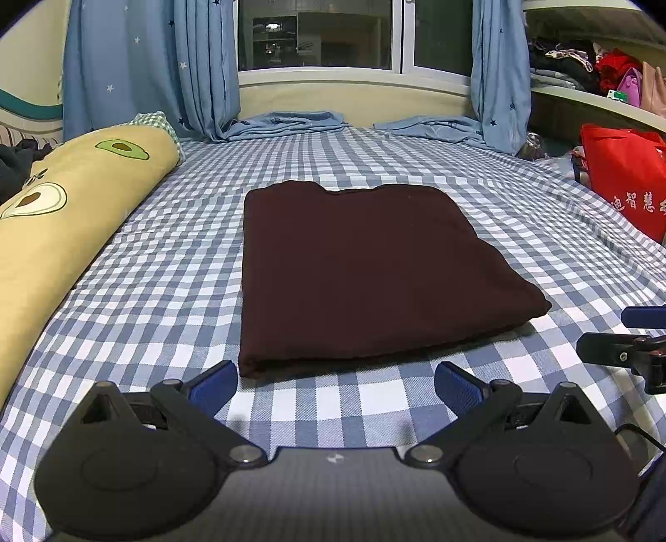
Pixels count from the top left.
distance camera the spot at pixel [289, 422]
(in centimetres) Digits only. 19.5
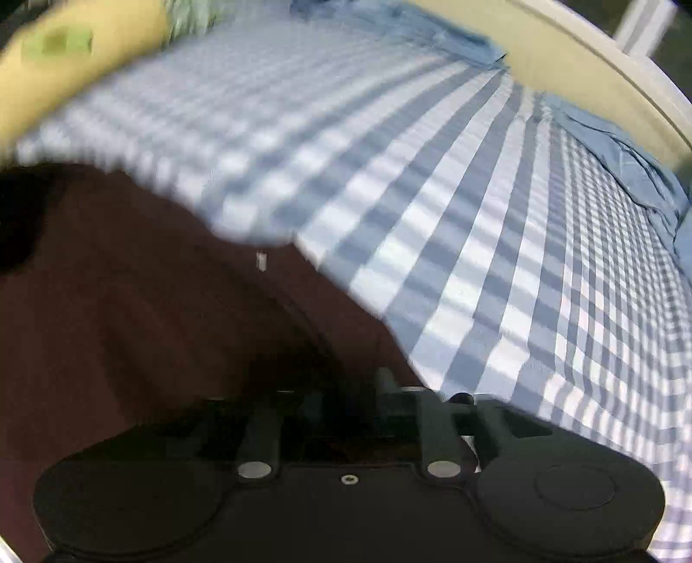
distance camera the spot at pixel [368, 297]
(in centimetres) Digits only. 25.7
